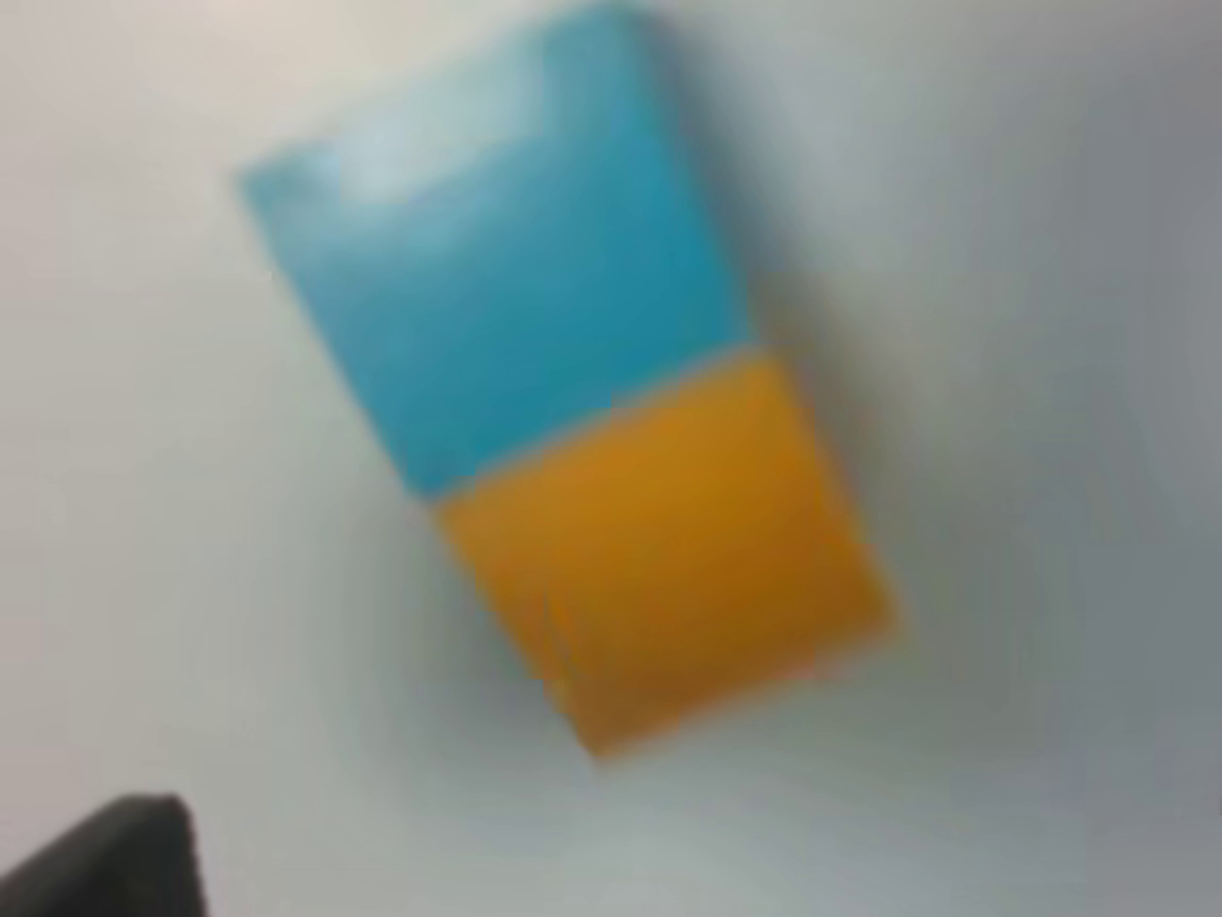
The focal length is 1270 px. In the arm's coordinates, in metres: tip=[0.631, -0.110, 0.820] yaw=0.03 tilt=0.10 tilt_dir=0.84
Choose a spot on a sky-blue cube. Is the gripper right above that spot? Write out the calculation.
Sky-blue cube: at (510, 277)
Going straight down, the gripper lands at: (696, 704)
Offset right in the picture ≈ -0.019 m
Offset up in the picture ≈ 0.050 m
Picture right, in the arm's axes = (cos(yaw), sin(yaw)) = (cos(0.03), sin(0.03)) = (1.000, 0.030)
Picture up, in the arm's axes = (-sin(yaw), cos(yaw)) = (-0.030, 1.000)
Move = offset right * picture right + offset up * picture up = -0.019 * (1.000, 0.030) + 0.050 * (-0.030, 1.000) = (-0.021, 0.049) m
New position = tip + move = (0.631, -0.110) + (-0.021, 0.049) = (0.610, -0.061) m
Length of the move = sqrt((-0.021)^2 + 0.049^2) = 0.053 m
Lined up (within 0.02 m)? 0.053 >= 0.02, so no
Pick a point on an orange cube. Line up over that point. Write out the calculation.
Orange cube: at (658, 555)
Going straight down, the gripper lands at: (696, 704)
Offset right in the picture ≈ -0.003 m
Offset up in the picture ≈ 0.019 m
Picture right, in the arm's axes = (cos(yaw), sin(yaw)) = (cos(0.03), sin(0.03)) = (1.000, 0.030)
Picture up, in the arm's axes = (-sin(yaw), cos(yaw)) = (-0.030, 1.000)
Move = offset right * picture right + offset up * picture up = -0.003 * (1.000, 0.030) + 0.019 * (-0.030, 1.000) = (-0.004, 0.019) m
New position = tip + move = (0.631, -0.110) + (-0.004, 0.019) = (0.627, -0.091) m
Length of the move = sqrt((-0.004)^2 + 0.019^2) = 0.019 m
Lined up before moving (within 0.02 m)? 0.019 < 0.02, so yes
